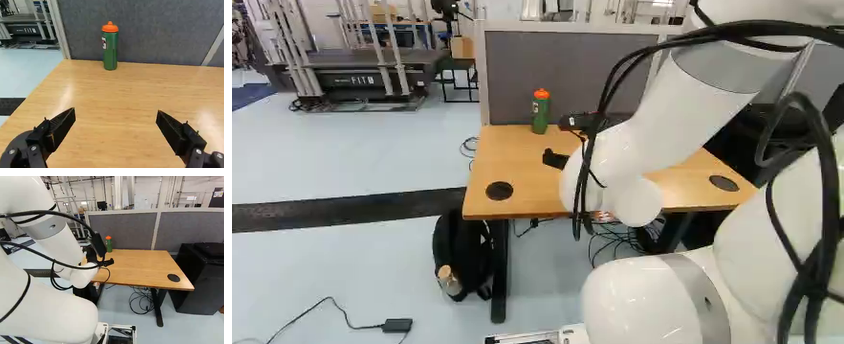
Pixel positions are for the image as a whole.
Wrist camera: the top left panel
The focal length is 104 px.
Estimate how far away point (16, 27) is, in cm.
226.6
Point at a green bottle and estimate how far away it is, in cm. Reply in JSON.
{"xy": [110, 51], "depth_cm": 49.4}
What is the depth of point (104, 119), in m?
0.34
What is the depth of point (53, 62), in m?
2.05
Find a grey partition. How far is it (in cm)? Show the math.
Position in the image: (155, 22)
Opposite edges: (63, 22), (223, 22)
Size in the image = 223 - 63 = 160 px
Actual size ~ 80.8 cm
Distance from the camera = focal length * actual size / size in the image = 104 * 80.8 / 160 = 52.5 cm
